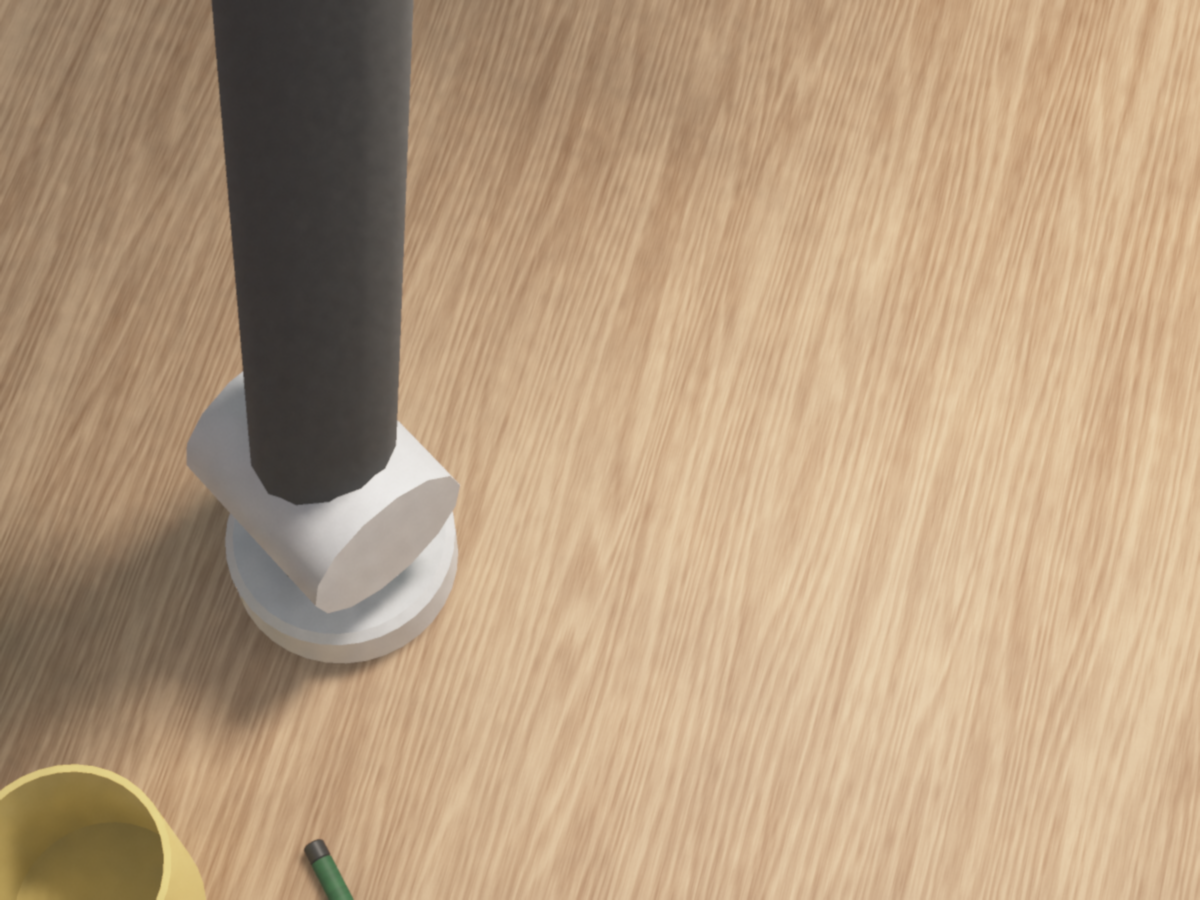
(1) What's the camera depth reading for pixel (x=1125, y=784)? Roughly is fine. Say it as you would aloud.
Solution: one hundred two centimetres
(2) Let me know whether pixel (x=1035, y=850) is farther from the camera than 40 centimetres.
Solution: yes
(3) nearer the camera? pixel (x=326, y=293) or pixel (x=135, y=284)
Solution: pixel (x=326, y=293)
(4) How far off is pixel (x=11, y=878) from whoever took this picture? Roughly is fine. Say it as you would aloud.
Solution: ninety-eight centimetres
